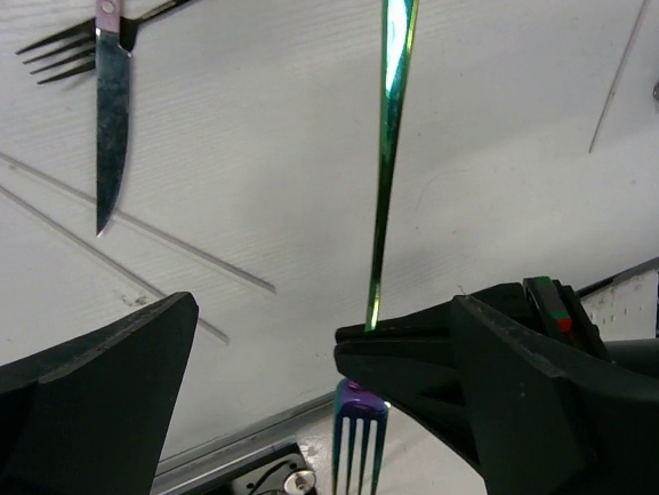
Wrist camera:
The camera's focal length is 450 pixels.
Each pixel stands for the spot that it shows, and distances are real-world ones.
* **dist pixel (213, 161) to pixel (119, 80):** 0.071 metres.
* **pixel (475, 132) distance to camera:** 0.346 metres.
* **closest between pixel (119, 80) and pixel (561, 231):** Pixel (119, 80).
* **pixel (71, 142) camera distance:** 0.269 metres.
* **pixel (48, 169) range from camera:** 0.270 metres.
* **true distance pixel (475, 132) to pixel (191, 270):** 0.238 metres.
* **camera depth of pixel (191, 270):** 0.316 metres.
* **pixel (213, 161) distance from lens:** 0.296 metres.
